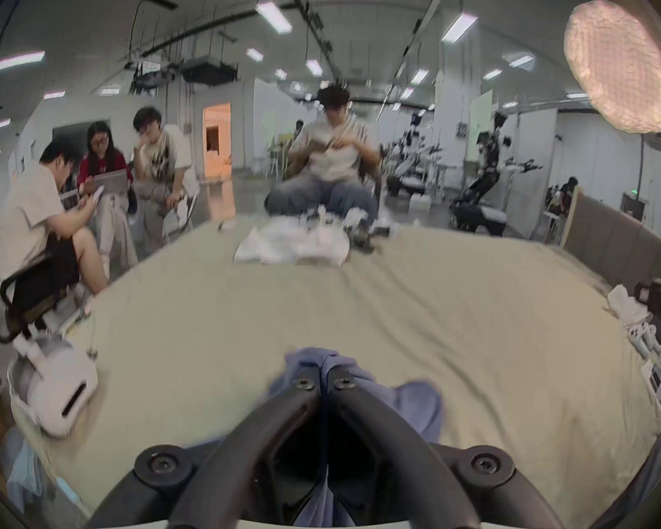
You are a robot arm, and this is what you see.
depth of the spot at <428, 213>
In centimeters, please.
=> roughly 316.3 cm
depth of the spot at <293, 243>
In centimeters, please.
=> roughly 69.0 cm
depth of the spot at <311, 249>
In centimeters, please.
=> roughly 67.2 cm
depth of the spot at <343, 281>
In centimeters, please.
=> roughly 58.0 cm
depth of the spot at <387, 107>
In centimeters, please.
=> roughly 589.8 cm
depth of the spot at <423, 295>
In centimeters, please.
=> roughly 53.8 cm
